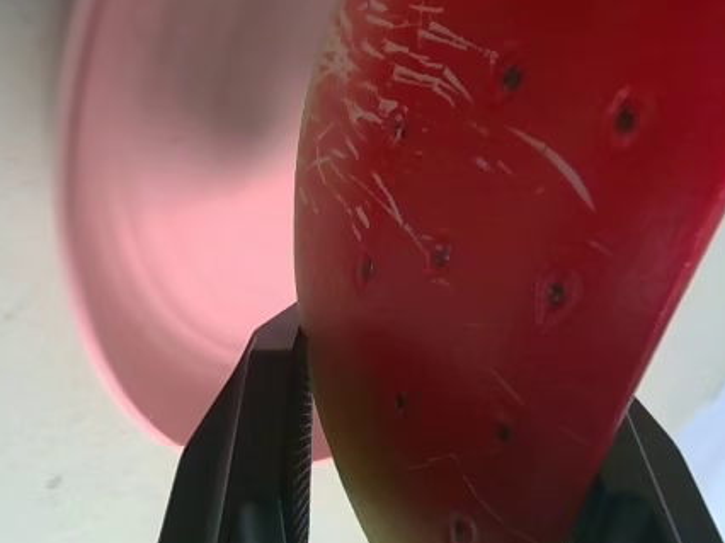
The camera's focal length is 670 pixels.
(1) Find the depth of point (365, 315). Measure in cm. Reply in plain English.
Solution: The camera sees point (365, 315) at a depth of 9.6 cm.
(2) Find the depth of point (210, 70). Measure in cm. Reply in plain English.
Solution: The camera sees point (210, 70) at a depth of 13.7 cm.
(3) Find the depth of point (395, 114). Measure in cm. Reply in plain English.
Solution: The camera sees point (395, 114) at a depth of 8.7 cm.
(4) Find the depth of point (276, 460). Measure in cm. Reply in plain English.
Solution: The camera sees point (276, 460) at a depth of 8.4 cm.
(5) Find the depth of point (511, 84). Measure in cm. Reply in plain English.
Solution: The camera sees point (511, 84) at a depth of 7.6 cm.
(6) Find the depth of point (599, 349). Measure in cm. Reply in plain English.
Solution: The camera sees point (599, 349) at a depth of 7.4 cm.
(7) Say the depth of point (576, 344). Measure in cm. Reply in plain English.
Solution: Point (576, 344) sits 7.6 cm from the camera.
